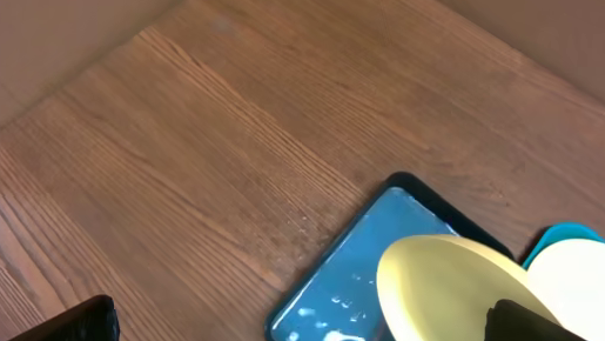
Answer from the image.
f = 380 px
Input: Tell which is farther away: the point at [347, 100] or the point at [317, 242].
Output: the point at [347, 100]
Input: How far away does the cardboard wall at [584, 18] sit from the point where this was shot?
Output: 53.5 cm
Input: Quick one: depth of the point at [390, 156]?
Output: 53.9 cm
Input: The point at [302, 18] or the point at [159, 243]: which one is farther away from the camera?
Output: the point at [302, 18]
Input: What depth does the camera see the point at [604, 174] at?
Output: 54.2 cm
